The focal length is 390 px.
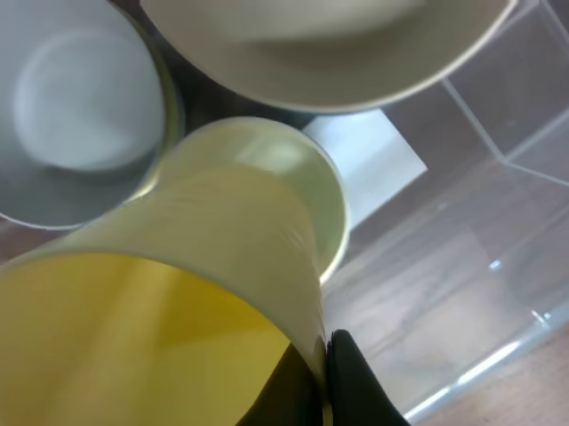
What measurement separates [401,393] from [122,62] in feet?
0.951

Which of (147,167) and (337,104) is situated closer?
(337,104)

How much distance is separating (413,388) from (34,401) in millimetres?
248

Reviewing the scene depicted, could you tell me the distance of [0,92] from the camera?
8.98 inches

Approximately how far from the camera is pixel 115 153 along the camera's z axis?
245mm

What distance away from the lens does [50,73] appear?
0.776 feet

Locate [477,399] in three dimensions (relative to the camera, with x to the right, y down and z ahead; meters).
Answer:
(0.143, 0.139, 0.273)

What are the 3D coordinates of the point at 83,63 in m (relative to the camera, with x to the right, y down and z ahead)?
(-0.118, -0.088, 0.234)

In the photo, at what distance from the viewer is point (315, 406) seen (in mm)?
60

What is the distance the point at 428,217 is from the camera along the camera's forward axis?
254mm

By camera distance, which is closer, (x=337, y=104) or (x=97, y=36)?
(x=337, y=104)

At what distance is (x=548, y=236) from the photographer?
24.9cm

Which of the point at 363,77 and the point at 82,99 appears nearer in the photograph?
the point at 363,77

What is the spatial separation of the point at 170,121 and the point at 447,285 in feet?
0.677

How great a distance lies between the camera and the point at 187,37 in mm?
165

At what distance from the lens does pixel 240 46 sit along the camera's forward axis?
199 millimetres

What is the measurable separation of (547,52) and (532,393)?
0.787 feet
